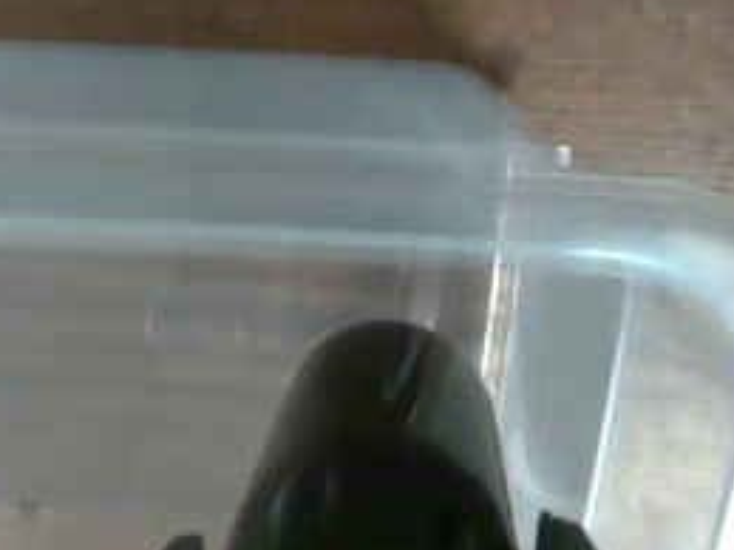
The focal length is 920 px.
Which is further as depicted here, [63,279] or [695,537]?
[695,537]

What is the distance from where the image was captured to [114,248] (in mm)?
190

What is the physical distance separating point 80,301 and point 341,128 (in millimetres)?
68

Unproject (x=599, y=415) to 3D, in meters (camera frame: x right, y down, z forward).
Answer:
(0.053, 0.032, 0.214)

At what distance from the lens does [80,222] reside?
0.187 meters

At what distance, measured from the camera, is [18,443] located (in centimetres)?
21.1

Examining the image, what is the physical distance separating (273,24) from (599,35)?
6.2 cm

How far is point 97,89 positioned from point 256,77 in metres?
0.031

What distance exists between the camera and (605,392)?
21.1 centimetres

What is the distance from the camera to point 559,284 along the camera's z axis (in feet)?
0.649

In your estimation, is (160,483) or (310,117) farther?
(160,483)

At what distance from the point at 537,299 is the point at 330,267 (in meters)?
0.045

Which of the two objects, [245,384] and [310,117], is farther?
[245,384]

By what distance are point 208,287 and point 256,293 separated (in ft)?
0.034

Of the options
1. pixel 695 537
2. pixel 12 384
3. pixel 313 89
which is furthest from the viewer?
pixel 695 537

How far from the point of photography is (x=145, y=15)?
17.0 centimetres

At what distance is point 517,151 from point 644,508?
98 mm

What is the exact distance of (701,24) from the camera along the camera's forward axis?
176 millimetres

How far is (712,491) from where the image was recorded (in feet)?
0.736

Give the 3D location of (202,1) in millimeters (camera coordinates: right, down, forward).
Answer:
(-31, -51, 169)

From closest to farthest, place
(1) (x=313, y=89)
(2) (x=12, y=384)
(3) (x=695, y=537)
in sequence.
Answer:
(1) (x=313, y=89) < (2) (x=12, y=384) < (3) (x=695, y=537)

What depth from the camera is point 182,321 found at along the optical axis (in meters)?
0.199

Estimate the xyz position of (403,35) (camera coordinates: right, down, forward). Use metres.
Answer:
(0.007, -0.045, 0.174)
